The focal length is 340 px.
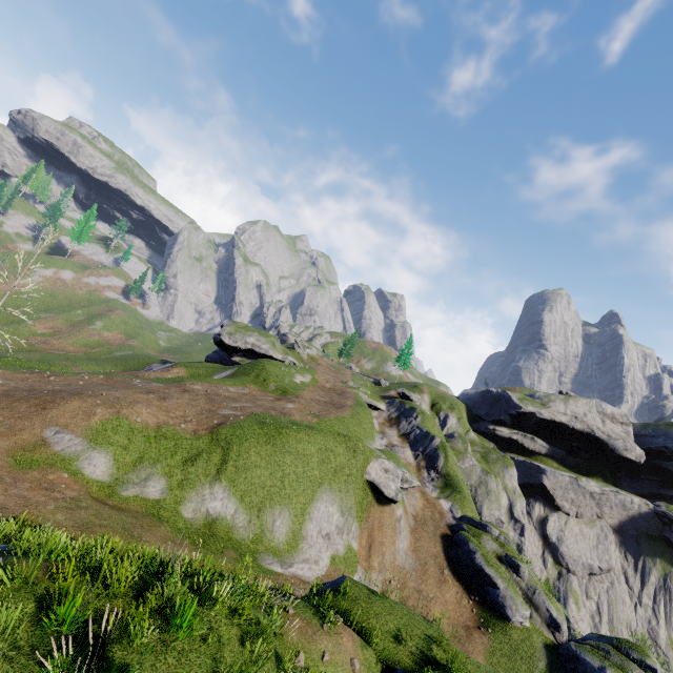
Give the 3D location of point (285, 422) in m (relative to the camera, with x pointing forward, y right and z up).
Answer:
(25.91, -3.93, -6.60)

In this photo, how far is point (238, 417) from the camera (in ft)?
81.0

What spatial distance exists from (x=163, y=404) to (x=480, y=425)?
51605mm

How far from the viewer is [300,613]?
35.5 feet

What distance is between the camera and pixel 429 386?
6456 cm

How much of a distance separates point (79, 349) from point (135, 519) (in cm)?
6272

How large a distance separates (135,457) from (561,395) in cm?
6422

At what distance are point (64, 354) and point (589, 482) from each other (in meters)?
88.2

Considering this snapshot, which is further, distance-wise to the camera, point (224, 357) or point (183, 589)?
point (224, 357)

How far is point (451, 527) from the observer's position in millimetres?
28719

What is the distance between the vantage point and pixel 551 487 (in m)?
50.2

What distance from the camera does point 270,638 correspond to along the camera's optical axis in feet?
27.3

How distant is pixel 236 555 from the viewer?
16984mm

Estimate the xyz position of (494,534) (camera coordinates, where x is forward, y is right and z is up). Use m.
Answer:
(26.97, 12.68, -15.89)

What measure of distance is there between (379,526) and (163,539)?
577 inches

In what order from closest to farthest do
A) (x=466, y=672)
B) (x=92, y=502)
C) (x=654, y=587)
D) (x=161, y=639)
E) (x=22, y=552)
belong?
(x=161, y=639)
(x=22, y=552)
(x=466, y=672)
(x=92, y=502)
(x=654, y=587)

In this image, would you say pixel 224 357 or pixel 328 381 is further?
pixel 224 357

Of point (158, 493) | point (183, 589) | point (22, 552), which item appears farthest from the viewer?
point (158, 493)

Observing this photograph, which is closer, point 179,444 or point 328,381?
point 179,444

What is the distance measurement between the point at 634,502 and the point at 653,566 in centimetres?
795

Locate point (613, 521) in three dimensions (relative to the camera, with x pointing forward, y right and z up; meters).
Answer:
(49.66, 40.89, -27.23)

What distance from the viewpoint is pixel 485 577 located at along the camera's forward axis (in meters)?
23.3

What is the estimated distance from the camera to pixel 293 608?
432 inches
